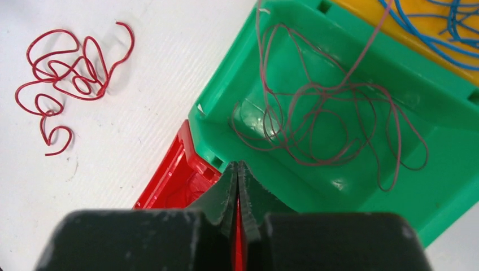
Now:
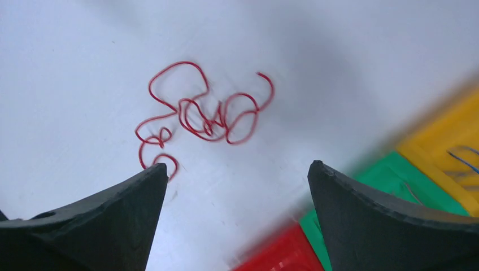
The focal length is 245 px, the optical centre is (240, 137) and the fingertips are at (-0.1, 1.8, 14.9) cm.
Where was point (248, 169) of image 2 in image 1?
[128, 120]
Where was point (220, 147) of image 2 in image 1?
[101, 104]
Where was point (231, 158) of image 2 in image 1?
[112, 113]
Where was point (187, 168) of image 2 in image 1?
[80, 134]
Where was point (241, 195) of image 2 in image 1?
[128, 150]
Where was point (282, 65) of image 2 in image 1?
[135, 8]
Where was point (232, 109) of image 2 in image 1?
[103, 64]
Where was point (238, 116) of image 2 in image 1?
[109, 69]
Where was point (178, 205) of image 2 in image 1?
[81, 175]
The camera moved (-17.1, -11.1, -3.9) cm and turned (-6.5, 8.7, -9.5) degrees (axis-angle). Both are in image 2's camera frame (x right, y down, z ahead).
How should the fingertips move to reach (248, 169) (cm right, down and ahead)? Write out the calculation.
Same point in image 1: (128, 120)
Lens distortion: small
With the camera's turn undone = (128, 120) rotated by (6.5, -8.7, 9.5) degrees = (84, 65)
Disparity in x = 84 − 248 = -164 px
Pixels from centre = 84 − 240 = -156 px
Depth = (focal length × move right − pixels from centre × move ahead) ÷ disparity = (245 × (-17.1) − (-156) × (-3.9)) ÷ (-164) = (-4189.5 − 608.4) ÷ (-164) = -4797.9 ÷ (-164) = 29.3 cm
Right of the camera = (x − centre x) × depth ÷ focal length = (248 − 240) × 29.3 ÷ 245 = 1.0 cm
Down from the camera = (y − centre y) × depth ÷ focal length = (169 − 137) × 29.3 ÷ 245 = 3.8 cm
Offset = (right, down, depth) − fingertips = (1.0, 3.8, 29.3) − (-0.1, 1.8, 14.9) = (1.1, 2.0, 14.4) cm
If I closed now, would that point be between the fingertips? no
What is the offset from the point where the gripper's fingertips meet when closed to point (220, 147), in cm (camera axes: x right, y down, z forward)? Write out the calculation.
Same point in image 1: (101, 104)
Lens distortion: small
With the camera's turn undone = (101, 104) rotated by (6.5, -8.7, 9.5) degrees = (53, 41)
Disparity in x = 53 − 220 = -167 px
Pixels from centre = 53 − 240 = -187 px
Depth = (focal length × move right − pixels from centre × move ahead) ÷ disparity = (245 × (-17.1) − (-187) × (-3.9)) ÷ (-167) = (-4189.5 − 729.3) ÷ (-167) = -4918.8 ÷ (-167) = 29.5 cm
Right of the camera ≈ -2.3 cm
Down from the camera ≈ 1.1 cm
Offset = (right, down, depth) − fingertips = (-2.3, 1.1, 29.5) − (-0.1, 1.8, 14.9) = (-2.2, -0.7, 14.6) cm
If I closed now, would that point be between the fingertips? no
